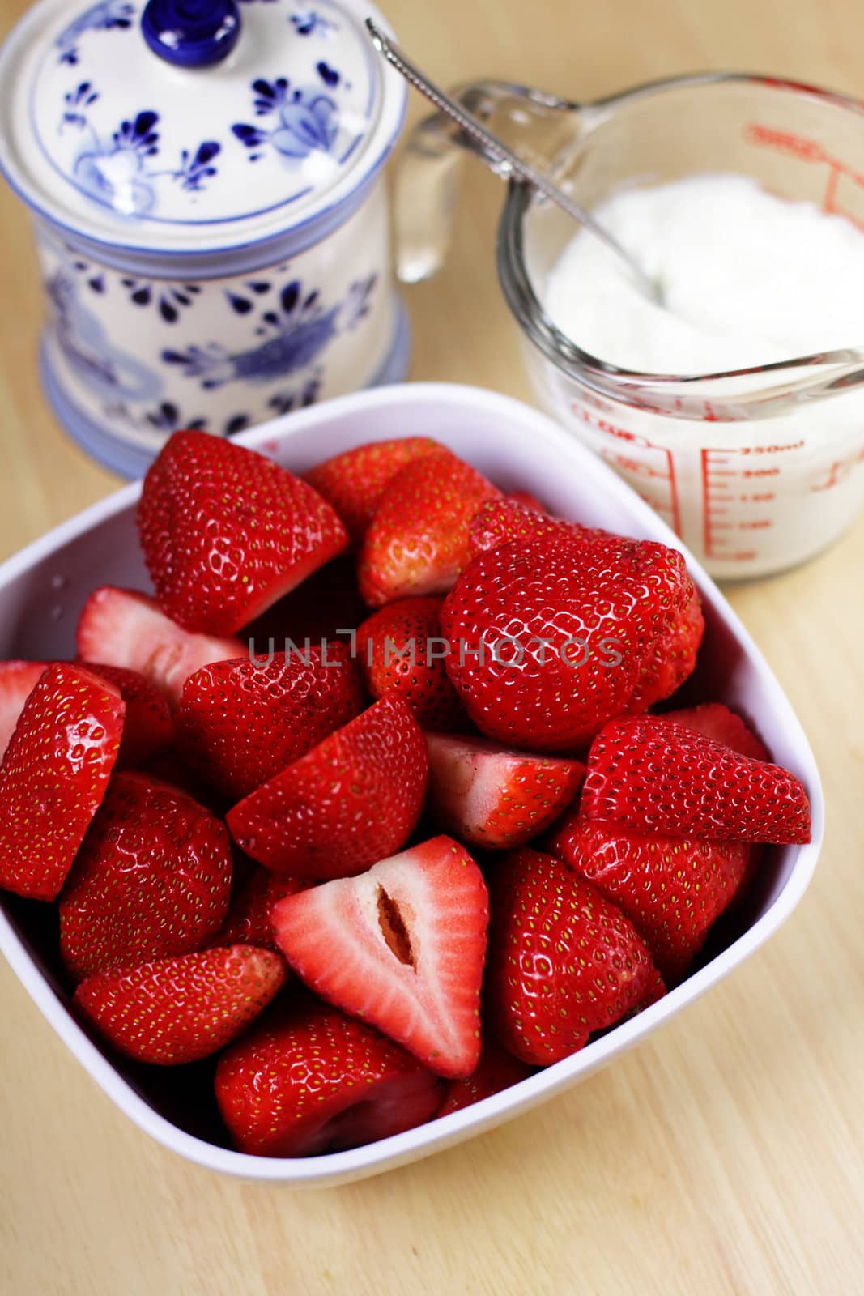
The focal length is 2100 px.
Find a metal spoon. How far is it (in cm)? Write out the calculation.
Pixel: (507, 155)
Edge pixels: (367, 26), (662, 298)
Size in the image = √((662 - 367)² + (298 - 26)²) = 401 px
True size ≈ 9.4 cm
Distance = focal length · true size / size in the image = 2100 · 9.4 / 401 = 49.2 cm
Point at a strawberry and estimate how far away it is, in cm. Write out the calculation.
Pixel: (557, 635)
Edge pixels: (461, 700), (676, 552)
Size in the image = √((676 - 461)² + (700 - 552)²) = 261 px
True size ≈ 5.3 cm
Distance = focal length · true size / size in the image = 2100 · 5.3 / 261 = 42.6 cm
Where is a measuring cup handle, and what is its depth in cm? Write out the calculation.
Pixel: (446, 155)
Edge pixels: (397, 267), (539, 91)
Size in the image = √((539 - 397)² + (267 - 91)²) = 226 px
True size ≈ 5.6 cm
Distance = focal length · true size / size in the image = 2100 · 5.6 / 226 = 52.0 cm
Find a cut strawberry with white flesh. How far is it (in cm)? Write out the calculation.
Pixel: (399, 950)
Edge pixels: (337, 880), (479, 1051)
Size in the image = √((479 - 337)² + (1051 - 880)²) = 222 px
True size ≈ 4.4 cm
Distance = focal length · true size / size in the image = 2100 · 4.4 / 222 = 41.6 cm
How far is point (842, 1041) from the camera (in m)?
0.47
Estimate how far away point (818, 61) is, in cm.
59.8
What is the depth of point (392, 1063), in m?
0.41
